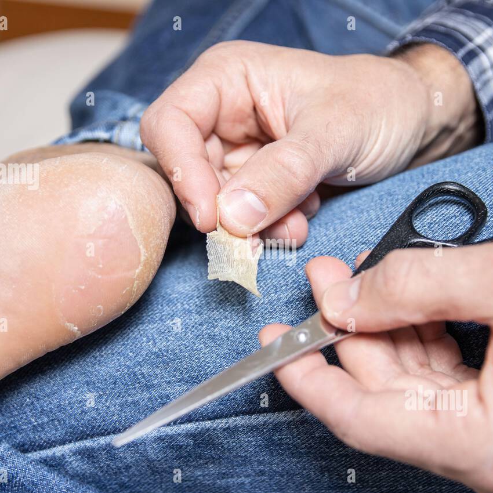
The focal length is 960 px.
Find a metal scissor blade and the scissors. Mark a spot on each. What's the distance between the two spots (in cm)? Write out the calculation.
Metal scissor blade: at (242, 373), depth ≈ 34.3 cm
Scissors: at (315, 323), depth ≈ 35.4 cm
Gap in the image plane ≈ 3.2 cm
Depth gap = 35.4 - 34.3 = 1.1 cm
Total distance = √(gap in the image plane² + depth gap²) = √(3.2² + 1.1²) = 3.4 cm
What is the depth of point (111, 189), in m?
0.384
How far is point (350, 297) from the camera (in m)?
0.345
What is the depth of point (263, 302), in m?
0.406
